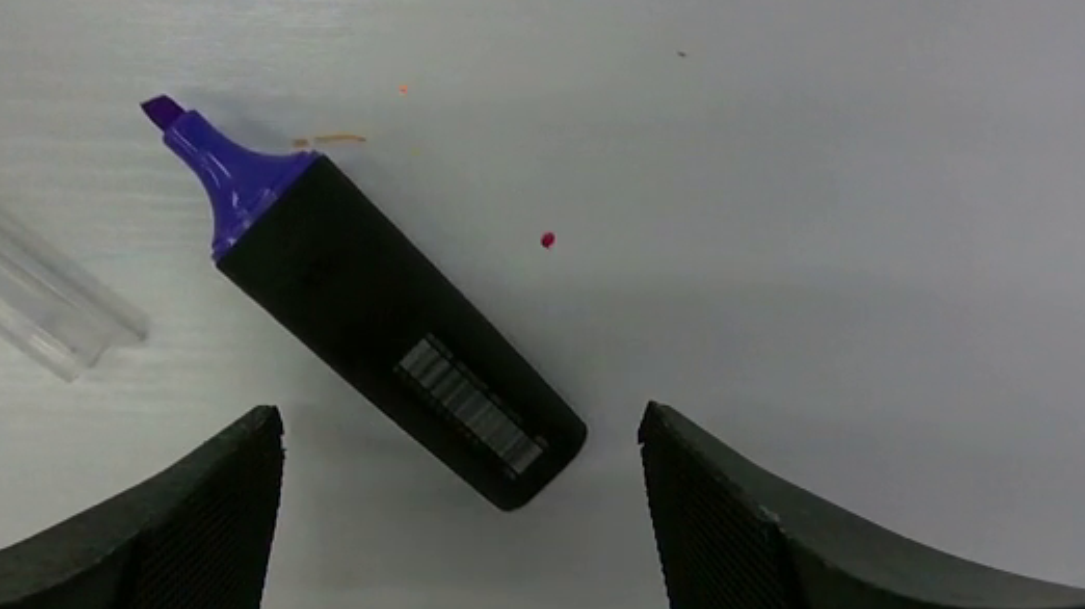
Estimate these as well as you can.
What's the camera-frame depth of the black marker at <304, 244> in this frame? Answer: ~5.4 in.
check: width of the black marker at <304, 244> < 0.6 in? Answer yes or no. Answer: No.
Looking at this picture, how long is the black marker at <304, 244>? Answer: ~3.9 in.
